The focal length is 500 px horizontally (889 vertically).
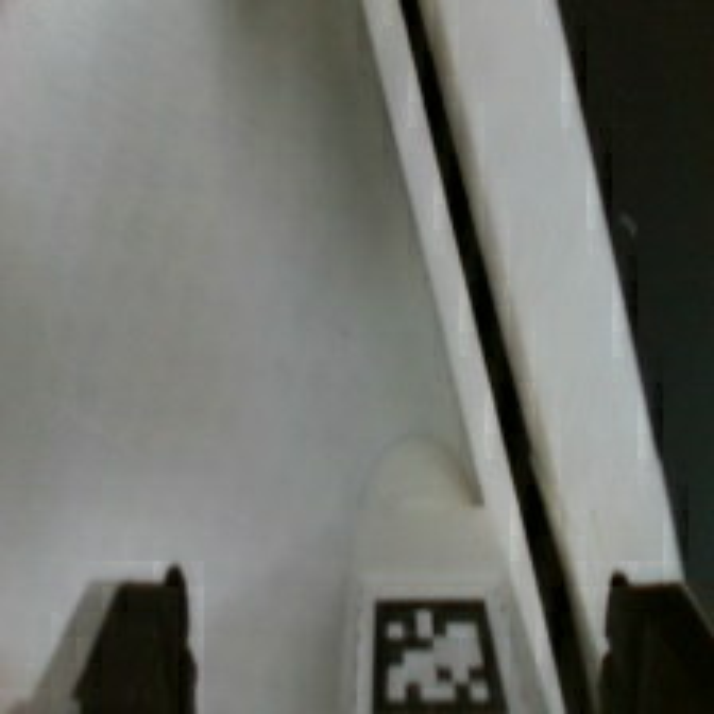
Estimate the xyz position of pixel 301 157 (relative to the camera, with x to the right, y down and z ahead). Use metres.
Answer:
(-0.016, -0.028, 0.128)

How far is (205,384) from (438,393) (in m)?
0.063

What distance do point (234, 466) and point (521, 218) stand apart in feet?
0.279

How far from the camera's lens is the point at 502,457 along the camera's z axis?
111mm

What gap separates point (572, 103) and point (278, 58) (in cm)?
6.9

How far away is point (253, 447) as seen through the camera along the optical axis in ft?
0.457

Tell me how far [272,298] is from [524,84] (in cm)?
6.9

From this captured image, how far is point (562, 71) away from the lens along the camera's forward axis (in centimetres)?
9.7

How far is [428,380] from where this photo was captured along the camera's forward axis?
0.134 m

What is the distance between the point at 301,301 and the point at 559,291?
6.4 cm

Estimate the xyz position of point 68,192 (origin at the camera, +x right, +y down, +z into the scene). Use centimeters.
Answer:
(-7.7, -2.3, 13.3)

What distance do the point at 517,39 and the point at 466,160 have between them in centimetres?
1.5

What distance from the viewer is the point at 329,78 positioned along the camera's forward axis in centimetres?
12.5

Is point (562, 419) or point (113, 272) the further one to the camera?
point (113, 272)

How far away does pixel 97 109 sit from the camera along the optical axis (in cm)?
13.0

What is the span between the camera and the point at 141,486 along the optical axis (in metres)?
0.143

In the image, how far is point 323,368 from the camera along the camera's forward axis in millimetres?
135

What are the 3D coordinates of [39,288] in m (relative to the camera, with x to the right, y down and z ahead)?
(-0.087, -0.010, 0.137)

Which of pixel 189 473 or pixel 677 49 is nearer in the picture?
pixel 677 49

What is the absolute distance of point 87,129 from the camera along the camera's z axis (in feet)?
0.429
